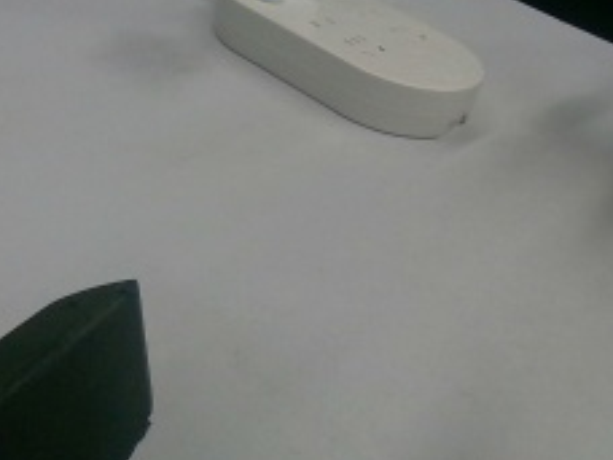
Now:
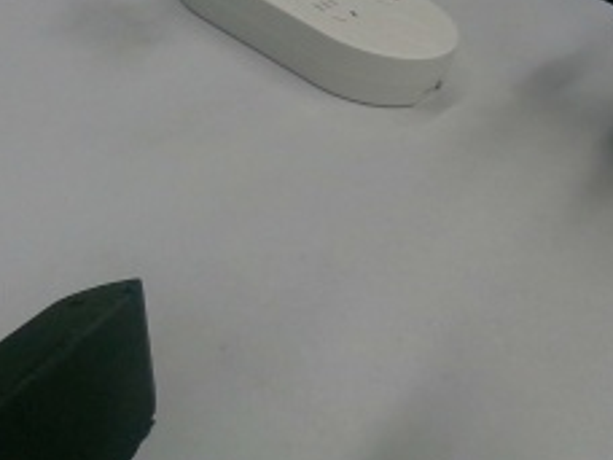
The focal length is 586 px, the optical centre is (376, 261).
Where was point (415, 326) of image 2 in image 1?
[432, 344]
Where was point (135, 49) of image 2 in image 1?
[171, 78]
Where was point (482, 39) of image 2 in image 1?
[505, 79]
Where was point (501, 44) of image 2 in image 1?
[524, 85]
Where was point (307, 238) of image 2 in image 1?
[328, 255]
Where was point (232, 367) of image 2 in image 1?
[247, 373]
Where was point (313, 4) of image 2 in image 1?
[342, 39]
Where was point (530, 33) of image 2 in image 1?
[553, 76]
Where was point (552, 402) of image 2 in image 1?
[572, 425]
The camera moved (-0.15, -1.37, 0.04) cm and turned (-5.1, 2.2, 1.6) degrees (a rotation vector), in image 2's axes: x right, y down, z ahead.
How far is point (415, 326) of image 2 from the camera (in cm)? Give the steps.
Same point in image 1: (432, 344)
Lens distortion: small
Corrected for the turn = (432, 344) rotated by (5.1, -2.2, -1.6) degrees = (411, 290)
Shift in y = 290 - 326 = -36 px
Pixels from centre = 290 - 261 = 29 px
Depth = (focal length * move down - pixels from centre * move ahead) / shift = (586 * (-1.37) - 29 * 0.04) / (-36) = (-802.82 - 1.16) / (-36) = -803.98 / (-36) = 22.3 cm
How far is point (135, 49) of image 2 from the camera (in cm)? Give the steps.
Same point in image 1: (171, 78)
Lens distortion: small
Corrected for the turn = (171, 78) rotated by (5.1, -2.2, -1.6) degrees = (132, 22)
Shift in y = 22 - 49 = -27 px
Pixels from centre = 22 - 261 = -239 px
Depth = (focal length * move down - pixels from centre * move ahead) / shift = (586 * (-1.37) - (-239) * 0.04) / (-27) = (-802.82 - (-9.56)) / (-27) = -793.26 / (-27) = 29.4 cm
